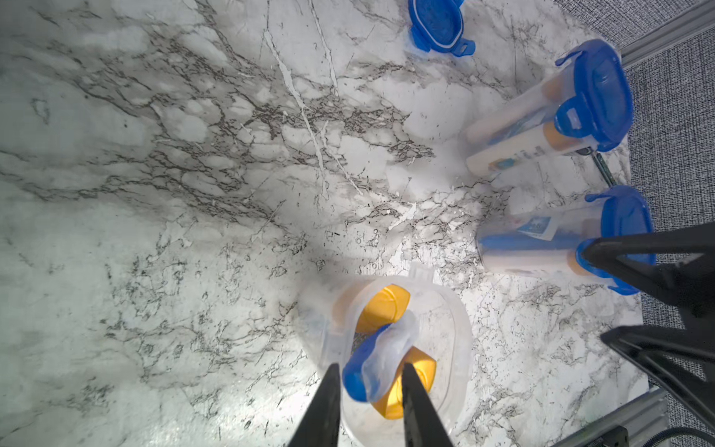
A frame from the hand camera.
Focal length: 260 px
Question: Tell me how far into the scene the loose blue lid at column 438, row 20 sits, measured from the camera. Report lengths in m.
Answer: 0.329

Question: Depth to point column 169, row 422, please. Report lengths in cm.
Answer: 18.8

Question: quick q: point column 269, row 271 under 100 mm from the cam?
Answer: No

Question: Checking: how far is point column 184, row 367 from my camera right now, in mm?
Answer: 194

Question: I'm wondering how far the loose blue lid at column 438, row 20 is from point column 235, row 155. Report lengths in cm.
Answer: 29.8

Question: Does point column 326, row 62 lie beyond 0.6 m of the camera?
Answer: No

